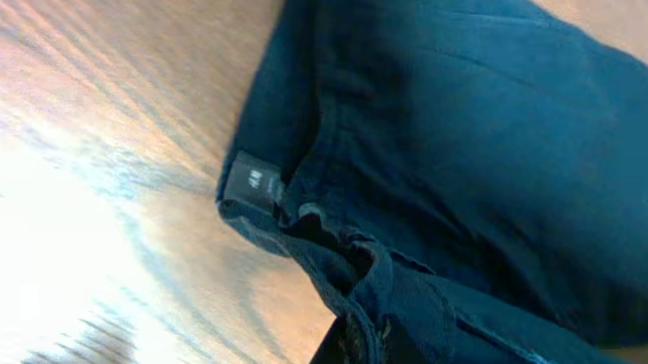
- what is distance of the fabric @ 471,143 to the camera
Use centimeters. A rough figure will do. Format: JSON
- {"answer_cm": 33}
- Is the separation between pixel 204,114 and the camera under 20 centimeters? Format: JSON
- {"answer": false}
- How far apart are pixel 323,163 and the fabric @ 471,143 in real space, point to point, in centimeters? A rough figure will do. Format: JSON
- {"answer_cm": 12}
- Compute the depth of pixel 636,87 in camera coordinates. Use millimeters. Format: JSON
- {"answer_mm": 405}
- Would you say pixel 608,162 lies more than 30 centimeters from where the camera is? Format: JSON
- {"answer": true}
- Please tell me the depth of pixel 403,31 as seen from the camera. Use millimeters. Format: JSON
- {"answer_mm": 311}
